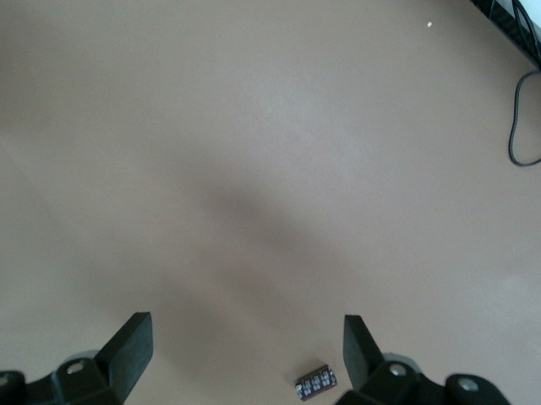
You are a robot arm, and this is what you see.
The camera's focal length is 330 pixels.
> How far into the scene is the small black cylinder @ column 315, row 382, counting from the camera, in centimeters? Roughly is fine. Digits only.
51
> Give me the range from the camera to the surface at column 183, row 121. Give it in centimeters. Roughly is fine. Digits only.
48
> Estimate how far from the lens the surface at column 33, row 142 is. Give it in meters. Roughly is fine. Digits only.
0.50
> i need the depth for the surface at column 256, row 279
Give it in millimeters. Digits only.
511
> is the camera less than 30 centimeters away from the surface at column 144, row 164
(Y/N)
N
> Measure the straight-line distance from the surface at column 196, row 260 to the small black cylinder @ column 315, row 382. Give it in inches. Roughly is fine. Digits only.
10
